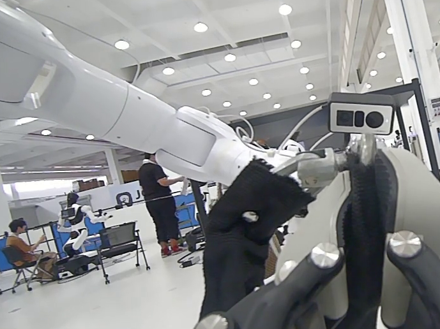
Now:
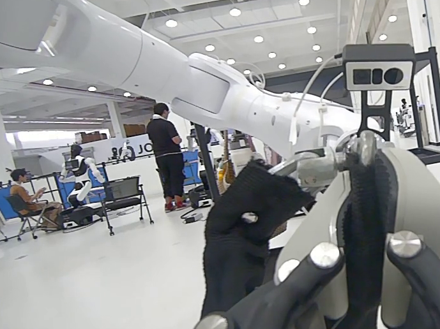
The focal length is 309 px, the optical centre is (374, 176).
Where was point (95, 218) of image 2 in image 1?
[91, 267]
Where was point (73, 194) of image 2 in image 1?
[69, 243]
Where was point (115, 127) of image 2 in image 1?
[113, 174]
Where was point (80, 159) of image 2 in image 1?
[76, 207]
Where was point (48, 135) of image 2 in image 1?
[46, 184]
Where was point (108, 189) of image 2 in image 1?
[104, 236]
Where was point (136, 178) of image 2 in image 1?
[132, 224]
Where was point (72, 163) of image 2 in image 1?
[68, 212]
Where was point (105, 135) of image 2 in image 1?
[103, 182]
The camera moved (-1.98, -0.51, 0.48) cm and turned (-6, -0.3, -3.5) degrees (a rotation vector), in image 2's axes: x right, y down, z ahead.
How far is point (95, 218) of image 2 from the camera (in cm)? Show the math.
Same point in image 1: (91, 267)
Lens distortion: too large to triangulate
Depth by eye: about 438.1 cm
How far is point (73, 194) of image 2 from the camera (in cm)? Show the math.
Same point in image 1: (69, 243)
Lens distortion: too large to triangulate
Depth by eye: about 422.0 cm
